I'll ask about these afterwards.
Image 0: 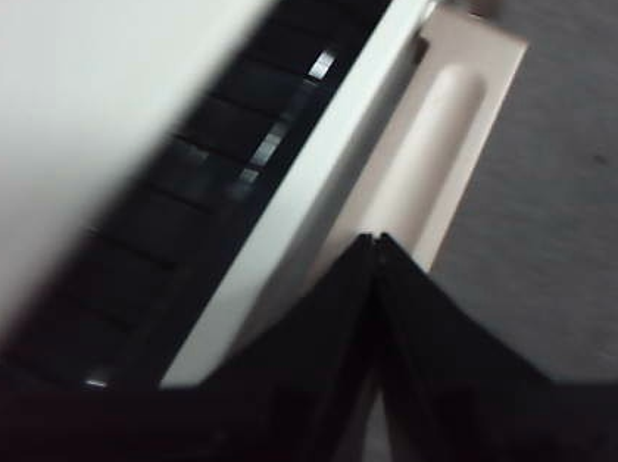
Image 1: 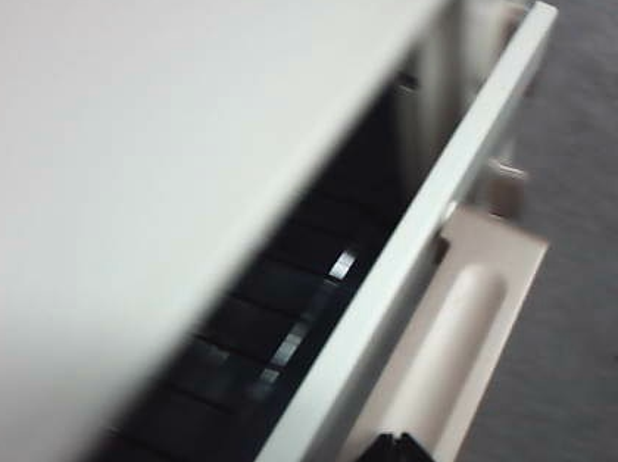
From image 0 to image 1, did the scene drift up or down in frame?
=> down
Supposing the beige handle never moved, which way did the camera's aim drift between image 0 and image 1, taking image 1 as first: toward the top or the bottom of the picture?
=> the bottom
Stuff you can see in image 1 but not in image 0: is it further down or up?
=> up
